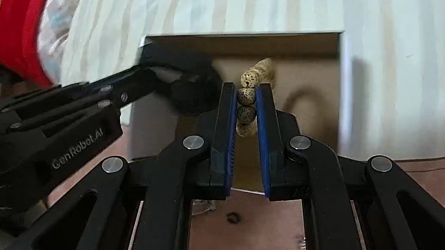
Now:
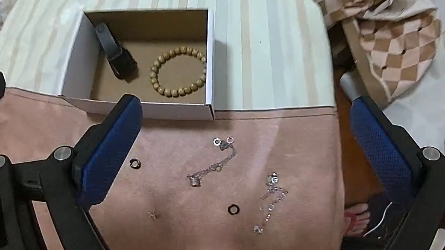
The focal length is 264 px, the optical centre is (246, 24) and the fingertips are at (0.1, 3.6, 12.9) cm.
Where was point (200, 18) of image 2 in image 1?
[325, 37]
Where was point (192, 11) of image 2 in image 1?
[313, 32]
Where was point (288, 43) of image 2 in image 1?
out of view
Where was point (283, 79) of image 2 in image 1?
[436, 109]
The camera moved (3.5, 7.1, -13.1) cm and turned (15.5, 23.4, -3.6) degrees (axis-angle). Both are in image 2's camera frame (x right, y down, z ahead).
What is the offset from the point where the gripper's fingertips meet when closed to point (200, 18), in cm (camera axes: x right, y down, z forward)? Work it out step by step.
In image 1: (325, 37)
Lens distortion: small
With the camera's turn undone = (325, 37) rotated by (-15.5, -23.4, 3.6) degrees = (212, 112)
Disparity in y = 112 − 18 = 94 px
Pixels from centre = 112 − 24 = 88 px
Depth = (focal length × move down − pixels from centre × move ahead) ÷ disparity = (264 × 7.1 − 88 × (-13.1)) ÷ 94 = (1874.4 − (-1152.8)) ÷ 94 = 3027.2 ÷ 94 = 32.2 cm
Right of the camera = (x − centre x) × depth ÷ focal length = (200 − 246) × 32.2 ÷ 264 = -5.6 cm
Down from the camera = (y − centre y) × depth ÷ focal length = (18 − 24) × 32.2 ÷ 264 = -0.7 cm
From the fingertips = (right, down, depth) − fingertips = (-5.6, -0.7, 32.2) − (0.1, 3.6, 12.9) = (-5.7, -4.3, 19.3) cm
Between the fingers? no
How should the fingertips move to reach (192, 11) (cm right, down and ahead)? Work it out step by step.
In image 1: (313, 32)
Lens distortion: small
With the camera's turn undone = (313, 32) rotated by (-15.5, -23.4, 3.6) degrees = (200, 107)
Disparity in y = 107 − 11 = 96 px
Pixels from centre = 107 − 24 = 83 px
Depth = (focal length × move down − pixels from centre × move ahead) ÷ disparity = (264 × 7.1 − 83 × (-13.1)) ÷ 96 = (1874.4 − (-1087.3)) ÷ 96 = 2961.7 ÷ 96 = 30.9 cm
Right of the camera = (x − centre x) × depth ÷ focal length = (192 − 246) × 30.9 ÷ 264 = -6.3 cm
Down from the camera = (y − centre y) × depth ÷ focal length = (11 − 24) × 30.9 ÷ 264 = -1.5 cm
From the fingertips = (right, down, depth) − fingertips = (-6.3, -1.5, 30.9) − (0.1, 3.6, 12.9) = (-6.4, -5.1, 18.0) cm
Between the fingers? no
